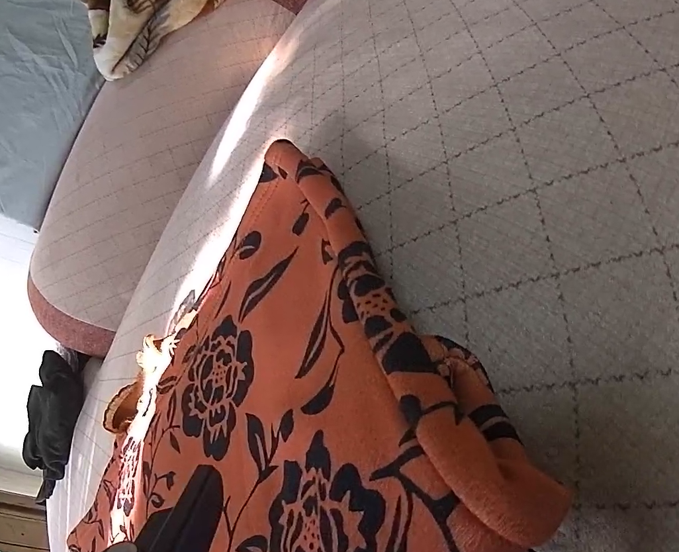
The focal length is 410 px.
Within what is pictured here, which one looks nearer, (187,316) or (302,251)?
(302,251)

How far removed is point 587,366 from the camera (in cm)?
9.9

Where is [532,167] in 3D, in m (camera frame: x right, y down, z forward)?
(0.072, -0.044, 0.139)

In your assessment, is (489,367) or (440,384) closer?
(440,384)

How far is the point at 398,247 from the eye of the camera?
179mm

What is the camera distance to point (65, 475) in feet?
2.00

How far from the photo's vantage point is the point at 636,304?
0.09m

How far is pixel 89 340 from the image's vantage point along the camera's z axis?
2.158 feet

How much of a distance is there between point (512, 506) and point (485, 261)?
0.09 metres

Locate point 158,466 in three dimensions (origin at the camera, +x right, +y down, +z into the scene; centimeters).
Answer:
(-12.1, 12.3, 23.1)

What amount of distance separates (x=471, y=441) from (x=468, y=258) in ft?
0.27

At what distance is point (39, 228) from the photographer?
66.3 centimetres

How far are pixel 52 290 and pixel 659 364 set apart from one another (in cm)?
80.2

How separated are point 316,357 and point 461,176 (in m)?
0.10

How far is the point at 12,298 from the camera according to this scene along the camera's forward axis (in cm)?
81.4

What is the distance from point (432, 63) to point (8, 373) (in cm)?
127.1

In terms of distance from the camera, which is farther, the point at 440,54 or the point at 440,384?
the point at 440,54

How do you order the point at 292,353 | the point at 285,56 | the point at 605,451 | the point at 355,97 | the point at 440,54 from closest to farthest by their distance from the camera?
the point at 605,451
the point at 292,353
the point at 440,54
the point at 355,97
the point at 285,56

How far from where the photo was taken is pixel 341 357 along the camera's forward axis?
0.13m

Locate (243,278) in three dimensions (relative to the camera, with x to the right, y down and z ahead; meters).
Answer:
(-0.054, 0.001, 0.229)

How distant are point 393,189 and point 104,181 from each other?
1.835 feet

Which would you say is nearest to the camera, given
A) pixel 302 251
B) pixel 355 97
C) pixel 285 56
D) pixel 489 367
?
pixel 489 367

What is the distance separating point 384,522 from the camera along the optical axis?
8.9 cm
